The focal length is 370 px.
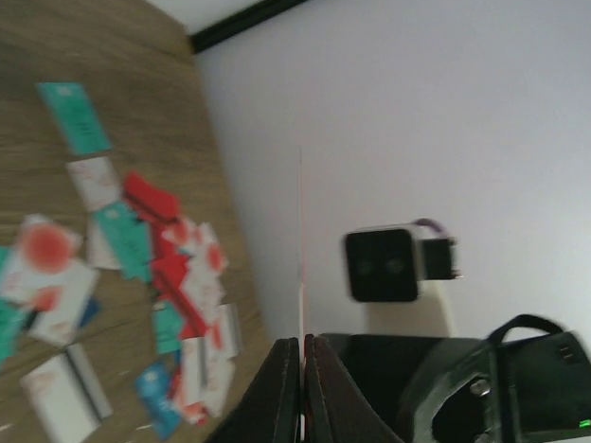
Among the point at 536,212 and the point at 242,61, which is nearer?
the point at 536,212

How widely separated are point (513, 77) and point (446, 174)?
194 mm

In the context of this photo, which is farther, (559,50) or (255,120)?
(255,120)

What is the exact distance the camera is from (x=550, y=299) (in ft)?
2.06

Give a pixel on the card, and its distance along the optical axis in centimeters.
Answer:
(300, 230), 76.7 centimeters

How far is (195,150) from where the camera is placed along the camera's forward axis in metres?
0.67

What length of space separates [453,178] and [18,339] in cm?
65.7

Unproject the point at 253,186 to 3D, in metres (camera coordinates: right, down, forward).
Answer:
(-0.089, -0.076, 0.793)

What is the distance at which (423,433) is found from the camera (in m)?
0.12

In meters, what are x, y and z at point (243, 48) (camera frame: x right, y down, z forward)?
(-0.109, -0.365, 0.783)

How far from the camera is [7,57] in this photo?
1.267ft

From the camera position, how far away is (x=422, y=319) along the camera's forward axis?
0.20 m

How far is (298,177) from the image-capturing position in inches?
29.96

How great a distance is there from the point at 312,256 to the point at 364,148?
0.24 meters

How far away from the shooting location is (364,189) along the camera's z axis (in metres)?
0.72

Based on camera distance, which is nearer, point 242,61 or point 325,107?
point 325,107

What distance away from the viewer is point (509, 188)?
0.64 meters

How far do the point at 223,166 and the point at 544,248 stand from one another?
607 millimetres
